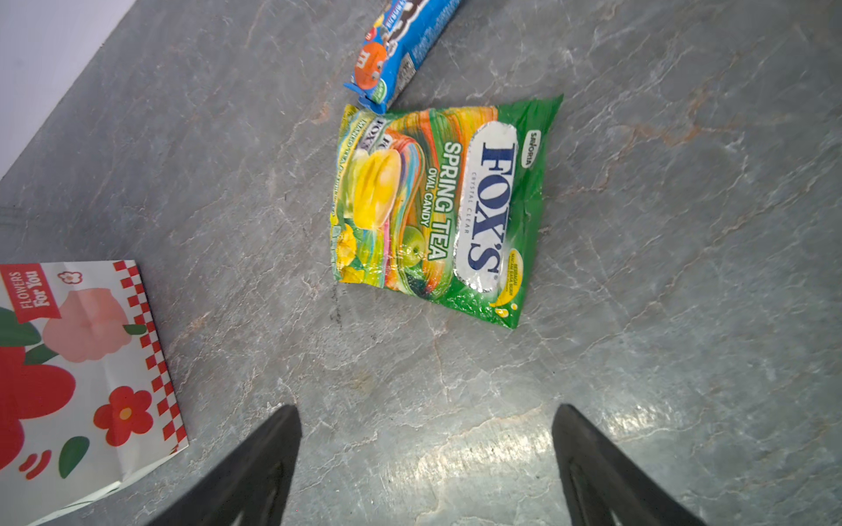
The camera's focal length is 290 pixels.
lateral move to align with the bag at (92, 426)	left by 11.1 in
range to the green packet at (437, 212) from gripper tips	4.4 in
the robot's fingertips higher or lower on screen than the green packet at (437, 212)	lower
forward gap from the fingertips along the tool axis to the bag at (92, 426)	4.1 in
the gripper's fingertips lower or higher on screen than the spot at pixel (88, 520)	higher
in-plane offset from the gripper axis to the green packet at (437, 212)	right by 0.4 in, up by 1.1 in
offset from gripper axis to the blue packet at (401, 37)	left by 0.5 in, up by 4.7 in
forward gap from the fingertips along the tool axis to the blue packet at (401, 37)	6.6 in
